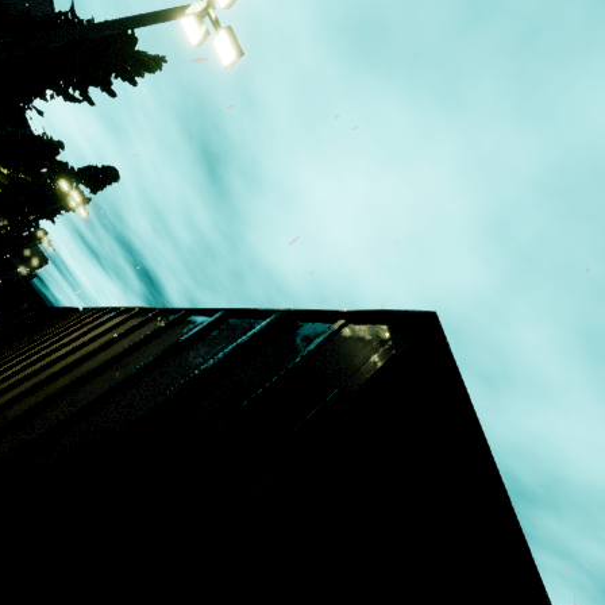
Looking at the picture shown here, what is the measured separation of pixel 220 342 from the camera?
3917mm

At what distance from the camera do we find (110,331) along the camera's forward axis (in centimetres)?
716

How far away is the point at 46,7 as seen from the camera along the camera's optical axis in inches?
1013

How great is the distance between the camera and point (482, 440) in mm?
2526

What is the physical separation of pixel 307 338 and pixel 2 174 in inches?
1110

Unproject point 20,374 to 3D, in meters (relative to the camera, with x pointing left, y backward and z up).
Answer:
(4.46, -7.38, -1.18)

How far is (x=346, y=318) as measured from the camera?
2.91 metres

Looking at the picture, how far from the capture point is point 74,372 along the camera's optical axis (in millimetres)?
5645

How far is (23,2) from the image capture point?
24.8 meters

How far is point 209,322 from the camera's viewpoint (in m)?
4.42

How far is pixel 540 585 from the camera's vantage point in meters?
2.93

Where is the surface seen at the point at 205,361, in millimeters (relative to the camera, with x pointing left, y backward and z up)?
(781, -3632, -493)

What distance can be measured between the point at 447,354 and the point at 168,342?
3.34 m

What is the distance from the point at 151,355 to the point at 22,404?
6.44 ft

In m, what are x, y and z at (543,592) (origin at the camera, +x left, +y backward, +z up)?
(-1.79, -2.95, -2.17)

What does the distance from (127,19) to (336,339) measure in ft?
32.4
